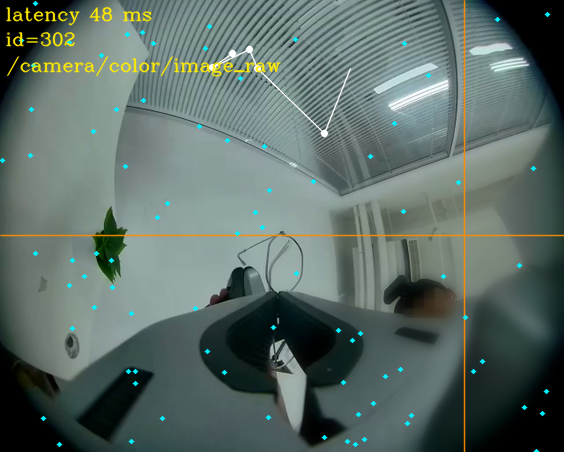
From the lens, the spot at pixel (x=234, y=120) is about 0.5 metres away.
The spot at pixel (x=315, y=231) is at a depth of 1.4 metres.
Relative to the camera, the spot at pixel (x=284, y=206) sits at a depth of 1.1 metres.
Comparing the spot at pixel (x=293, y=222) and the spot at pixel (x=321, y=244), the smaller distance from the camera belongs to the spot at pixel (x=293, y=222).
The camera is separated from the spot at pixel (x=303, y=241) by 1.2 metres.
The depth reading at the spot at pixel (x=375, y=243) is 1.4 metres.
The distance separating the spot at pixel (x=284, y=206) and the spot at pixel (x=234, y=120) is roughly 0.7 metres.
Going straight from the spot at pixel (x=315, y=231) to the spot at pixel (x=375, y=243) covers 0.8 metres.
